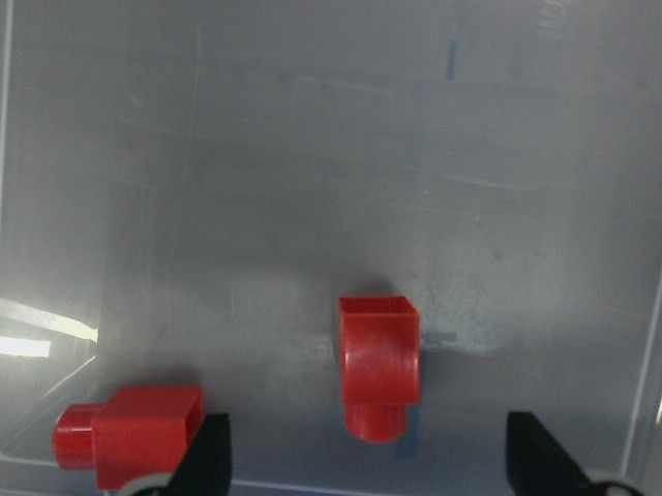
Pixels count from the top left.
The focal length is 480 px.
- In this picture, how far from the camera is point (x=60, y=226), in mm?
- 213 millimetres.
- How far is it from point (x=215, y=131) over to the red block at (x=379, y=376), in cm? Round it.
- 13 centimetres.
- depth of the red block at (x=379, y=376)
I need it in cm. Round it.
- 19 centimetres.
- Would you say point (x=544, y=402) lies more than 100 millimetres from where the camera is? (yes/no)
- Yes.
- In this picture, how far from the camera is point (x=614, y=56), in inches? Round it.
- 8 inches.
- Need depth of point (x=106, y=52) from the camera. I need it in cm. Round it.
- 20 centimetres.
